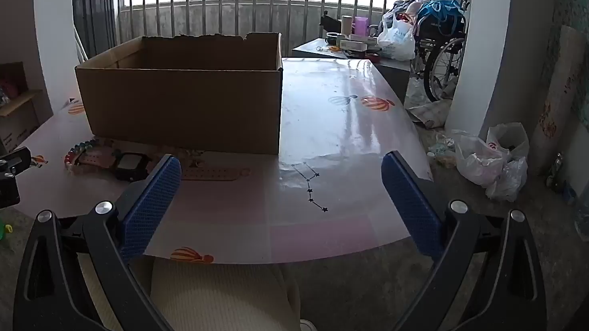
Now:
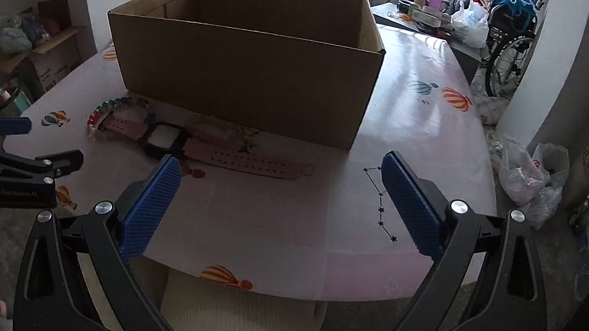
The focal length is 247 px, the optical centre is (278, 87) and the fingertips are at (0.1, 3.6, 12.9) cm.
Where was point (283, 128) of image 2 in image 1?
[222, 145]
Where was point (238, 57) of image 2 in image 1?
[179, 93]
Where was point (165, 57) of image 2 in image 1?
[124, 102]
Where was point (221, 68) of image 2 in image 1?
[168, 104]
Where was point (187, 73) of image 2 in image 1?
[143, 113]
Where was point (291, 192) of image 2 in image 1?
[234, 188]
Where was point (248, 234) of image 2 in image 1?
[204, 222]
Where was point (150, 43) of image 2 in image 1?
[112, 92]
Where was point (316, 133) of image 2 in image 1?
[248, 145]
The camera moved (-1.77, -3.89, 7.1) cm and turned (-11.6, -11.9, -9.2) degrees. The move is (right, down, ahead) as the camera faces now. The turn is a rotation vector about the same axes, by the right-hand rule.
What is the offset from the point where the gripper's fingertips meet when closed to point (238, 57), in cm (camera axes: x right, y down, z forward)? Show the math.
Same point in image 1: (179, 93)
Lens distortion: small
Without the rotation = (179, 93) rotated by (11.6, 11.9, 9.2) degrees = (237, 32)
Disparity in y = 32 - 57 = -25 px
Pixels from centre = 32 - 87 = -55 px
Depth = (focal length * move down - pixels from centre * move ahead) / disparity = (247 * (-3.89) - (-55) * 7.1) / (-25) = (-960.83 - (-390.5)) / (-25) = -570.33 / (-25) = 22.8 cm
Right of the camera = (x - centre x) * depth / focal length = (238 - 278) * 22.8 / 247 = -3.7 cm
Down from the camera = (y - centre y) * depth / focal length = (57 - 87) * 22.8 / 247 = -2.8 cm
From the fingertips = (right, down, depth) - fingertips = (-3.7, -2.8, 22.8) - (0.1, 3.6, 12.9) = (-3.8, -6.4, 9.9) cm
Would the fingertips close on that exact spot? no
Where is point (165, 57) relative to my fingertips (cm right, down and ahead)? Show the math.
Same point in image 1: (124, 102)
Lens distortion: too large to triangulate
Estimated depth ~ 24.5 cm
Right of the camera ~ -12.2 cm
Down from the camera ~ -3.2 cm
From the fingertips = (right, down, depth) - fingertips = (-12.2, -3.2, 24.5) - (0.1, 3.6, 12.9) = (-12.3, -6.8, 11.6) cm
Would the fingertips close on that exact spot? no
